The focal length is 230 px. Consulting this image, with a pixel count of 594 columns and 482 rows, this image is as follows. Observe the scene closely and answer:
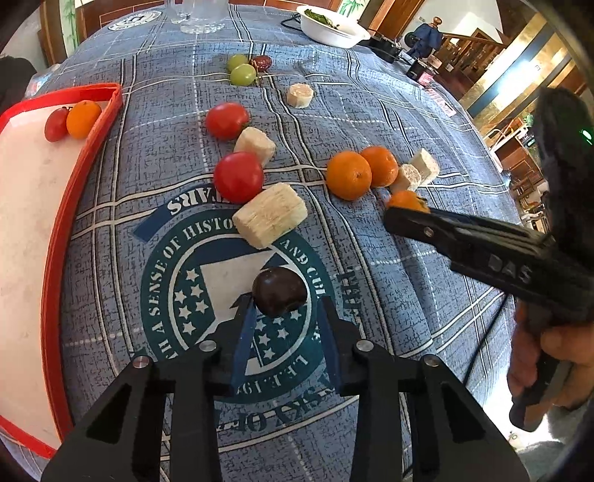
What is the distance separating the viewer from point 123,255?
0.114 meters

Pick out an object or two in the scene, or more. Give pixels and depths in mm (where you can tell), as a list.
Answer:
- red-rimmed tray (56, 230)
- bench (390, 122): 237 mm

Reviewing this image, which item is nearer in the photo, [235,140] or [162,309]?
[162,309]

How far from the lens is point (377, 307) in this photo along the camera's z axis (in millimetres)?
141

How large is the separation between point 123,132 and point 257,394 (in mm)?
220

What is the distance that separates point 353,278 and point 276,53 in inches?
10.96

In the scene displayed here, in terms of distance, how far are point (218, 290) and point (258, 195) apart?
5.9 centimetres

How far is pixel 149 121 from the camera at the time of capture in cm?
15.0

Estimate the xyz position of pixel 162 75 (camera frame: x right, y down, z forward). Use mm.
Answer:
(-136, -185, 174)

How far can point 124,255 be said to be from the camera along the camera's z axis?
0.115 metres

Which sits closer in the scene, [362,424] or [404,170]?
[362,424]

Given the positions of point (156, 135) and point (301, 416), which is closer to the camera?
point (301, 416)

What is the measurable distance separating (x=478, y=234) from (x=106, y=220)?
205 mm

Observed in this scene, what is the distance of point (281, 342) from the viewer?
0.409 ft

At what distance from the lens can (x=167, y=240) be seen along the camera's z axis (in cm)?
12.5

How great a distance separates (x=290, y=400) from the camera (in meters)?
0.112

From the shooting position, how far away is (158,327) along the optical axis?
4.22 inches

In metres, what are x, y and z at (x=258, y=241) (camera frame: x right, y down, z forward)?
(-0.014, -0.001, 0.124)
